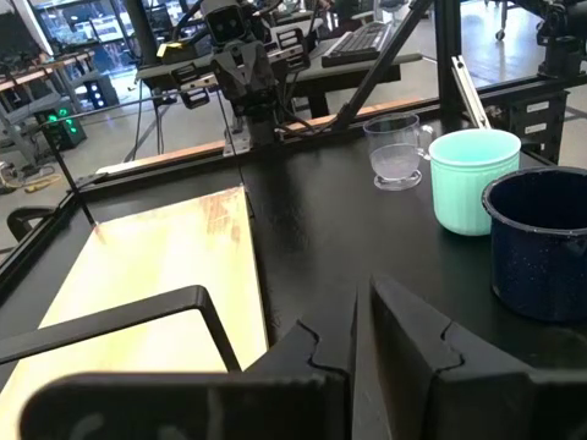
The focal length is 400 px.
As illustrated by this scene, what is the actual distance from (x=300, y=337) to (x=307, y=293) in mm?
335

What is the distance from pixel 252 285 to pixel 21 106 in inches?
179.49

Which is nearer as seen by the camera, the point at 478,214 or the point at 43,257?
the point at 478,214

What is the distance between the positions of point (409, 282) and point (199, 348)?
0.20m

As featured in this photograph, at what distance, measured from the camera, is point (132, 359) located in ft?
1.02

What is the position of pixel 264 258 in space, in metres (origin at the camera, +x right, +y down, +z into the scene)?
(-0.033, 0.045, 0.469)

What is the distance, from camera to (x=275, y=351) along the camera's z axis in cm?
6.3

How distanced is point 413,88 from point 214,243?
0.72 m

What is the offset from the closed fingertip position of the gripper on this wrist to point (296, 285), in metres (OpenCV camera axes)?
(-0.015, 0.048, 0.305)

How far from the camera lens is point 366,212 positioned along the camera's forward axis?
0.51 metres

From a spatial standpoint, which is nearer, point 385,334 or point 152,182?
point 385,334

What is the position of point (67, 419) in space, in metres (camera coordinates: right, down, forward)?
(-0.020, 0.018, 0.037)

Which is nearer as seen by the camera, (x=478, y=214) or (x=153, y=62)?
(x=478, y=214)

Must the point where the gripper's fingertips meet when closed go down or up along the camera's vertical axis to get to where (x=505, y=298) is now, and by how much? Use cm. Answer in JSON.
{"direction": "down", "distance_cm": 4.6}

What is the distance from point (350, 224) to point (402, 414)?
0.42 metres

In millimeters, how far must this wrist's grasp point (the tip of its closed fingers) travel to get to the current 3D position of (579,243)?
221

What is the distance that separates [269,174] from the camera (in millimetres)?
680

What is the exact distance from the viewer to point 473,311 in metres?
0.33

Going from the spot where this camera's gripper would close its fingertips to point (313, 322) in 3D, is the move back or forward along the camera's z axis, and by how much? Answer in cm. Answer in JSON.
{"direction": "back", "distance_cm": 3.5}

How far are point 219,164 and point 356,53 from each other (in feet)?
1.70

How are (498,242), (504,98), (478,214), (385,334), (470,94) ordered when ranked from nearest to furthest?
(385,334), (498,242), (478,214), (470,94), (504,98)

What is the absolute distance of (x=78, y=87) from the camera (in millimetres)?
4270

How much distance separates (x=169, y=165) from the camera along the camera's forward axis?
2.614 ft

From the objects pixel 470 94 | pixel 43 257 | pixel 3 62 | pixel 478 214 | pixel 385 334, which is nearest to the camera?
pixel 385 334

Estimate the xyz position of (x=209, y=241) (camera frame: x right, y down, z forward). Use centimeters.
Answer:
(-9.1, 2.4, 44.4)

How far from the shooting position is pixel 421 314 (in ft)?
0.24

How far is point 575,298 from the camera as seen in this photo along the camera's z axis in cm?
27.6
